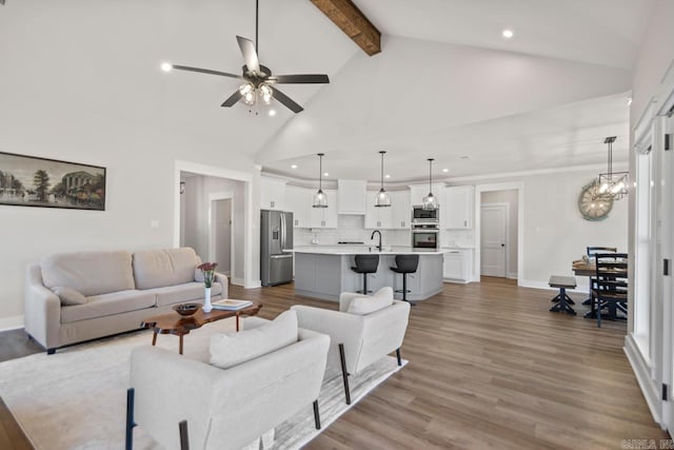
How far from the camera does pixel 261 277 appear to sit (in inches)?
287

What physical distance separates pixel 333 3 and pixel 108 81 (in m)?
3.10

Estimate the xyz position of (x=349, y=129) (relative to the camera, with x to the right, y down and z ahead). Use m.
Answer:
(0.20, -1.56, 5.43)

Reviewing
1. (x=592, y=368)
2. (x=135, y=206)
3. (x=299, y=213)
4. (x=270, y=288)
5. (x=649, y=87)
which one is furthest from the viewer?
(x=299, y=213)

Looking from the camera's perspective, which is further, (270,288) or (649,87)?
(270,288)

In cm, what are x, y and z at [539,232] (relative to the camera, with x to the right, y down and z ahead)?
(444, 16, 728)

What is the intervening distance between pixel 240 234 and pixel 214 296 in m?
3.03

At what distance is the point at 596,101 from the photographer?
351cm

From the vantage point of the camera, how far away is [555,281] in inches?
207

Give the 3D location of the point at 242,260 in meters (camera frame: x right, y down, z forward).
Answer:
(-2.13, 0.81, 7.50)

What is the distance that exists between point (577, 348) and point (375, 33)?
4635 mm

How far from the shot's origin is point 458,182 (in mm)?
8492

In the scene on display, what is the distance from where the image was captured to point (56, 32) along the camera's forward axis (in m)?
3.70

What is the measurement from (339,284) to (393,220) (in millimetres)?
4129

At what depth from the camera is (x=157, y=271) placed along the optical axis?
184 inches

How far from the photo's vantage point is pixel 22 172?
13.3 feet

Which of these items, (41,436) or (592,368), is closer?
(41,436)

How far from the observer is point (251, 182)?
276 inches

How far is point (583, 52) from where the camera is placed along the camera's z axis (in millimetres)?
3230

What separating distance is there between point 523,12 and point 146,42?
4.19 meters

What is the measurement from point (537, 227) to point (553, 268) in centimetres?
93

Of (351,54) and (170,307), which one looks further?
(351,54)

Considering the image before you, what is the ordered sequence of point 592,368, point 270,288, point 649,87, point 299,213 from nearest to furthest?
point 649,87
point 592,368
point 270,288
point 299,213
